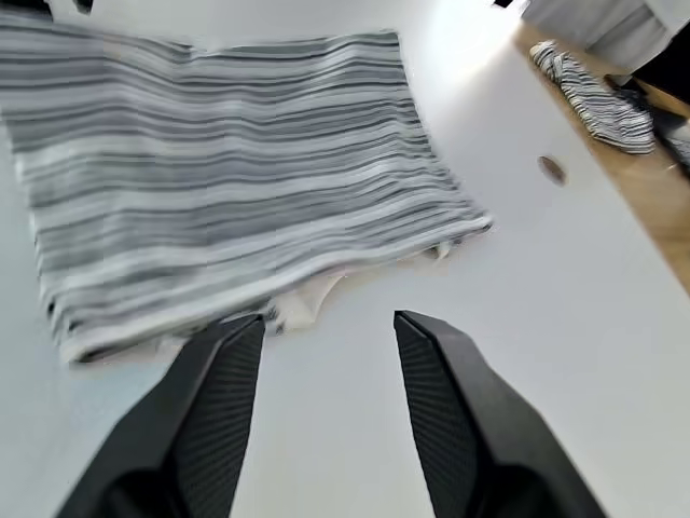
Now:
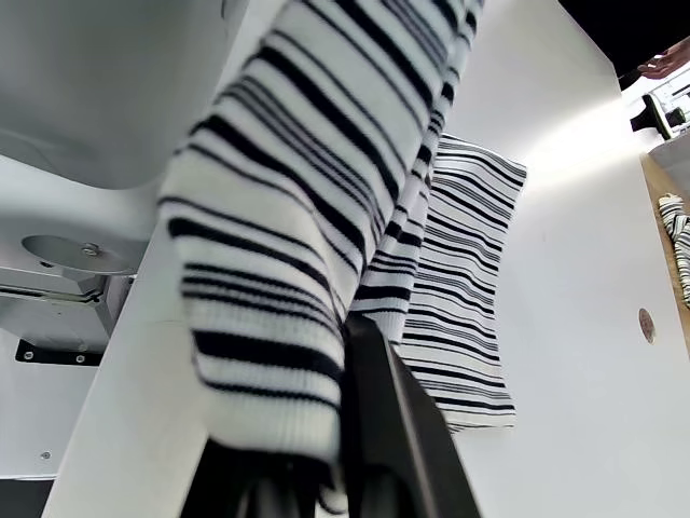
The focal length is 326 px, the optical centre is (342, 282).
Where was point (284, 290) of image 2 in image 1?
moved
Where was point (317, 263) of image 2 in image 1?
moved
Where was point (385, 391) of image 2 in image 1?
on the gripper
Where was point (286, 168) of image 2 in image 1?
moved
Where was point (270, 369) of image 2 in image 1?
moved
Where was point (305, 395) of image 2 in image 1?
moved
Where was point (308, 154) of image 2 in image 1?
moved
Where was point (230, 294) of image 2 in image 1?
moved
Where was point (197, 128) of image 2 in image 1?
moved
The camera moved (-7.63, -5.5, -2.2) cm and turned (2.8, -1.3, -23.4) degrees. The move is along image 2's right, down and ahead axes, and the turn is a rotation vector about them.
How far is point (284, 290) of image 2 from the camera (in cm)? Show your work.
Same point in image 1: it moved, so can't triangulate
Depth by eye ≈ 6.1 cm
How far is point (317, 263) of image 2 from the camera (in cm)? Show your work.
Same point in image 1: it moved, so can't triangulate
Depth by eye ≈ 6.8 cm
